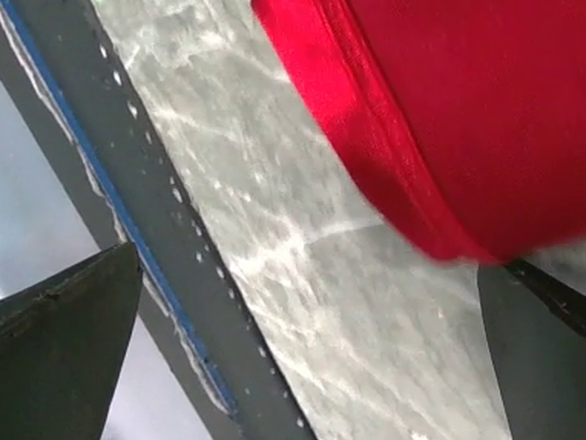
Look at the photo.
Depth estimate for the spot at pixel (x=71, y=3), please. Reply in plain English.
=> Depth: 234 millimeters.
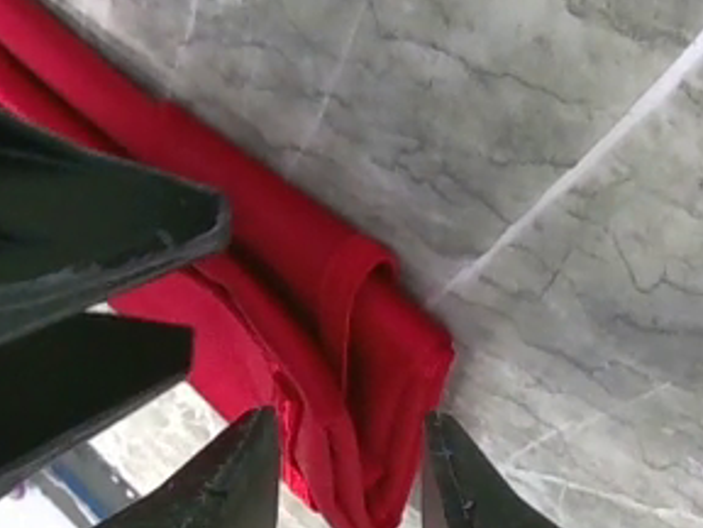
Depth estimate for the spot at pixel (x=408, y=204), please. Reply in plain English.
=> Depth: 175 millimeters.
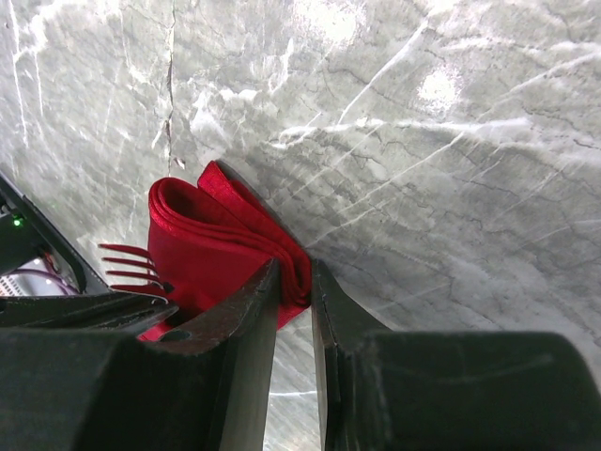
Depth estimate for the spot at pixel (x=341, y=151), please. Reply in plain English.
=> Depth: 116 millimeters.
